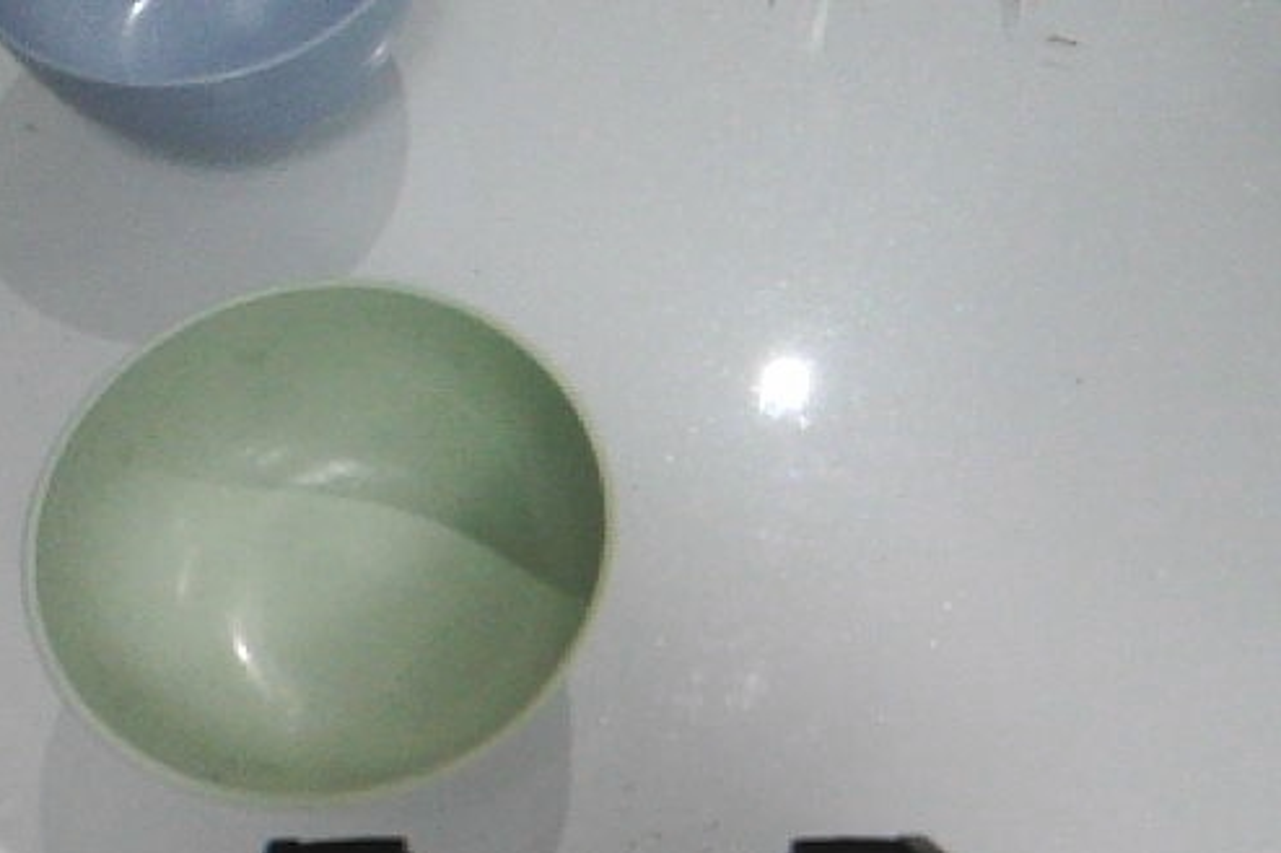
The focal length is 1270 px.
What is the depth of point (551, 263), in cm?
39.0
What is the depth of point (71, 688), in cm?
27.6
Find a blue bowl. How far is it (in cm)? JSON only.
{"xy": [211, 79], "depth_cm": 33.9}
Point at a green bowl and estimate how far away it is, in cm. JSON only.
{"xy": [315, 545], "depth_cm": 35.0}
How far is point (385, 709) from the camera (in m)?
0.332
